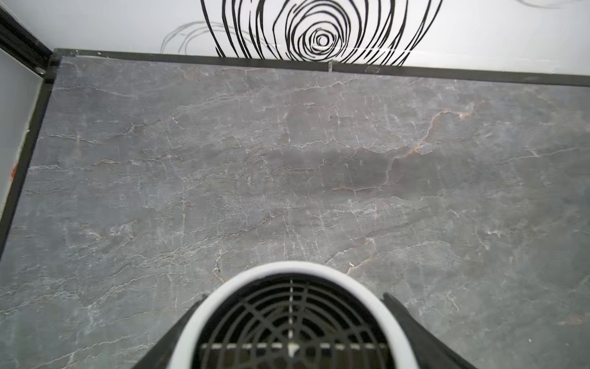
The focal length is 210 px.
Query: So how far away from us is the spot at pixel (514, 299) in this picture? A rough figure will do.
Result: Approximately 27 cm
Query: So how far away from us is the spot at pixel (322, 302) in this picture? A rough figure will do.
Result: Approximately 8 cm
Query: So how far away from us is the spot at pixel (171, 217) in this picture? A rough figure will do.
Result: Approximately 26 cm
Query: So how far away from us is the spot at pixel (209, 313) in this picture? A rough figure will do.
Result: Approximately 7 cm
Query: So how far away from us is the spot at pixel (330, 120) in this picture? A rough figure will do.
Result: Approximately 31 cm
Query: So how far away from us is the spot at pixel (124, 20) in this picture? A rough figure will do.
Result: Approximately 29 cm
